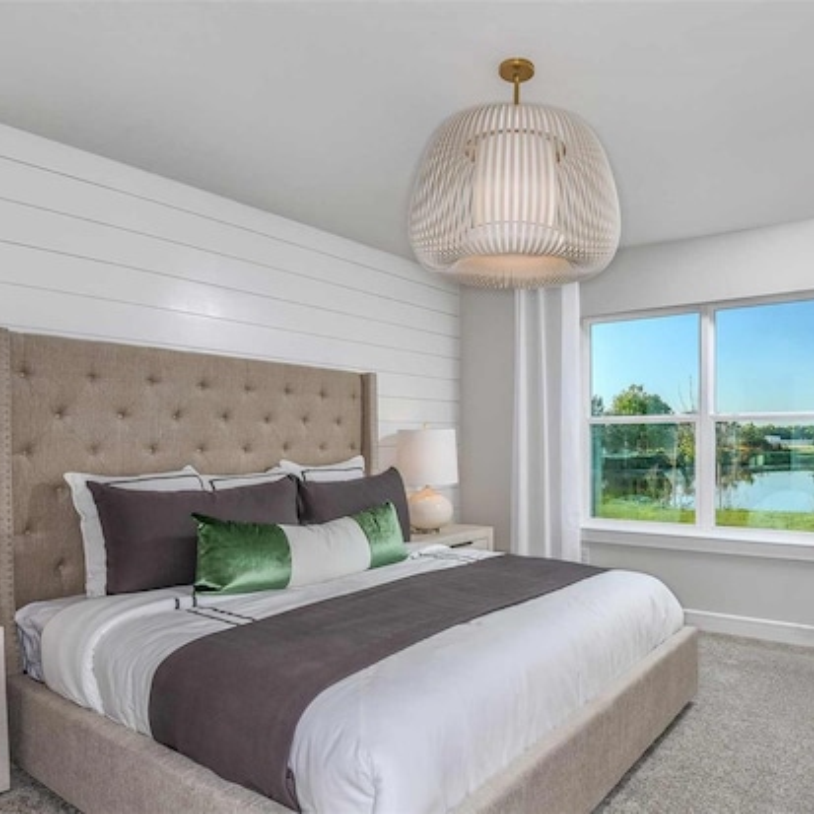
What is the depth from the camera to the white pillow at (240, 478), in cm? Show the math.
Edges: (205, 483), (289, 475)
Physical span parallel to the image plane ≈ 37.5 cm
Span in pixels = √((289 − 205)² + (483 − 475)²) = 84 px
Focal length ≈ 690 px
Depth = focal length × physical span / span in pixels = 690 × 37.5 / 84 = 308.0 cm
